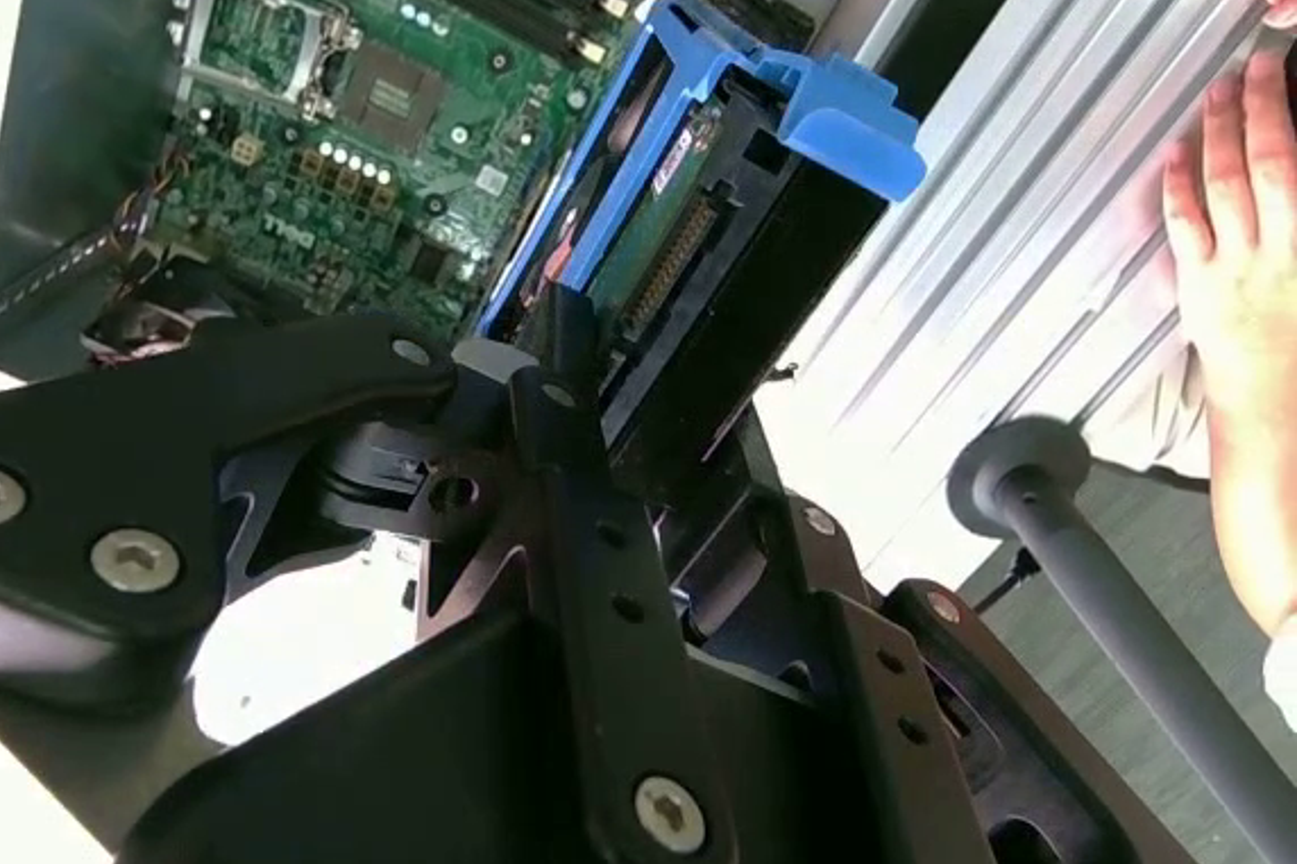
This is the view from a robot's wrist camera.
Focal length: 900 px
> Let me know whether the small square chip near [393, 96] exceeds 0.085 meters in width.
no
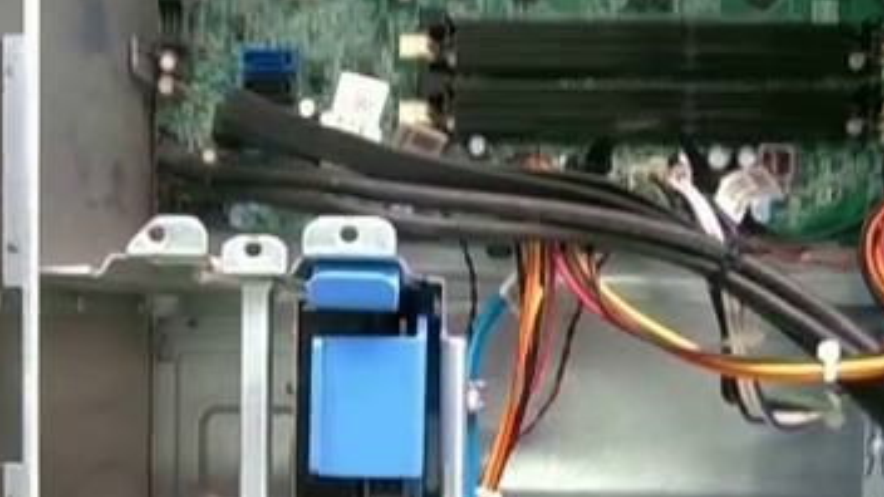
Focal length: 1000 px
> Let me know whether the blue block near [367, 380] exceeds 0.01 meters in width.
yes
